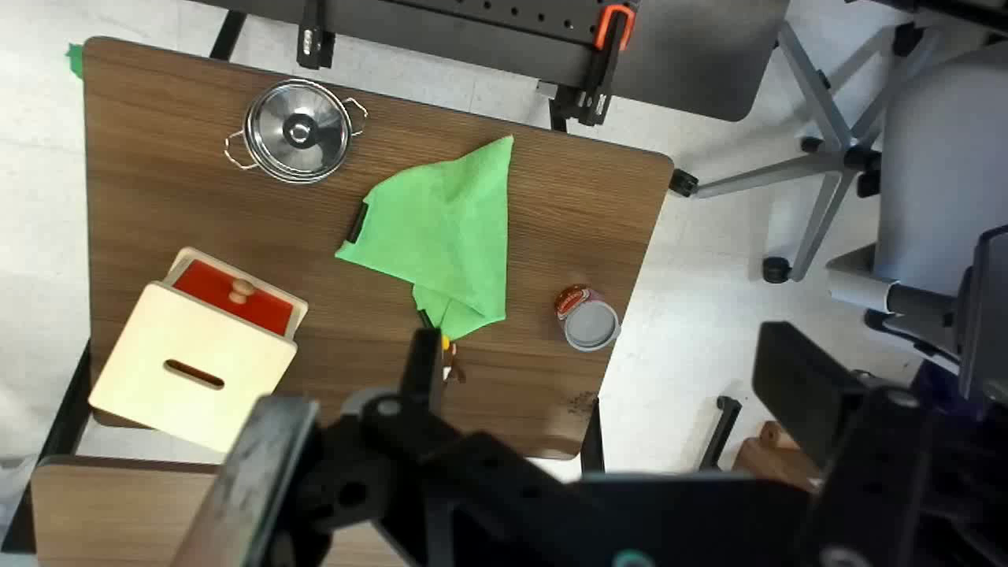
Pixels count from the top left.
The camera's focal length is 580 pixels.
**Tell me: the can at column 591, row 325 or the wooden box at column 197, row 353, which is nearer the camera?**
the wooden box

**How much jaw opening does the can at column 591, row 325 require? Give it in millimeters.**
67mm

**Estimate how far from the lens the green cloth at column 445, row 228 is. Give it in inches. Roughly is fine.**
25in

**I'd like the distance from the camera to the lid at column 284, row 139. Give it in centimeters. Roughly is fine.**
56cm

